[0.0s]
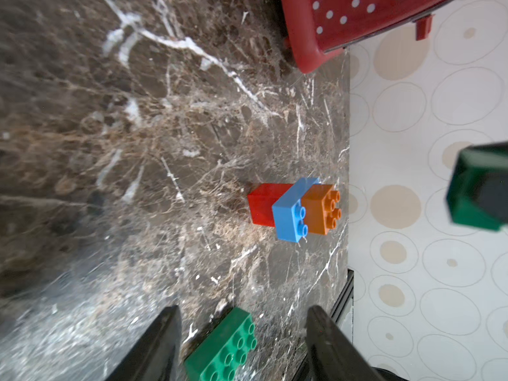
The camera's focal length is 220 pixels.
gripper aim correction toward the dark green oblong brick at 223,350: Left: 15 millimetres and down: 99 millimetres.
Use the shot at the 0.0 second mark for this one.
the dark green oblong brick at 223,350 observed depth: 178 millimetres.
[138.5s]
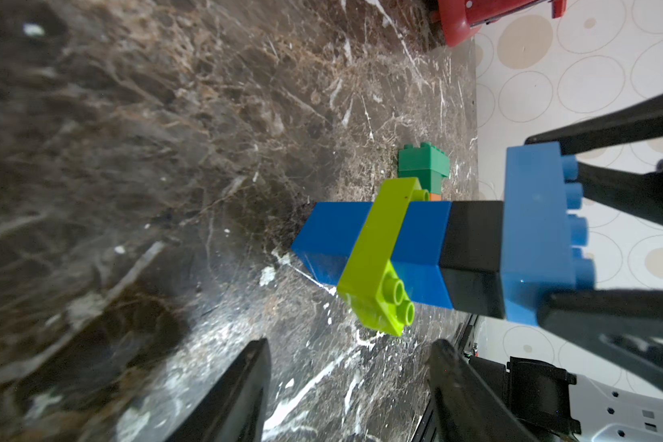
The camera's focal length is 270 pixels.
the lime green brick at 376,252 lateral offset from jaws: Right: 13 millimetres.
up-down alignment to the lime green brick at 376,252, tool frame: Up: 18 millimetres.
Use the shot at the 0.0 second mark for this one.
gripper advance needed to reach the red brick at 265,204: 124 millimetres.
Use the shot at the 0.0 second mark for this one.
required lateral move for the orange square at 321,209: Right.
